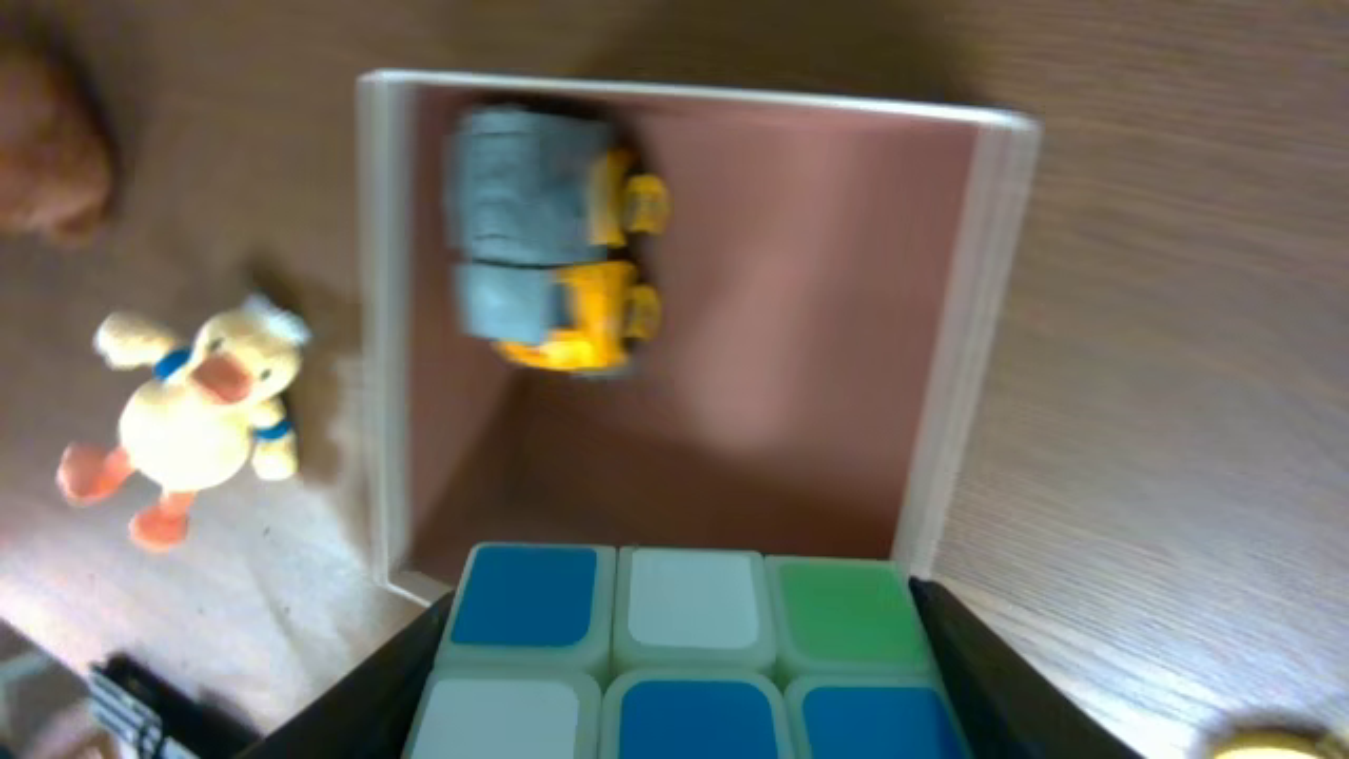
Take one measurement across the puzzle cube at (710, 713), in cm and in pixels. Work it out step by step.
True size ~ 1.8 cm
Edge pixels: (603, 713), (785, 713)
Apparent size = 785 - 603 = 182 px
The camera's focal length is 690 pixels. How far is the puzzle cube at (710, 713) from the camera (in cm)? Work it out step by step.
Distance = focal length * true size / apparent size = 690 * 1.8 / 182 = 6.8 cm
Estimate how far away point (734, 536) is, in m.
0.30
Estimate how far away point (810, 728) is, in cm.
6.8
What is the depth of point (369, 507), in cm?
40.8
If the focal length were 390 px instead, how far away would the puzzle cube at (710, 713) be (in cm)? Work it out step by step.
Distance = focal length * true size / apparent size = 390 * 1.8 / 182 = 3.9 cm
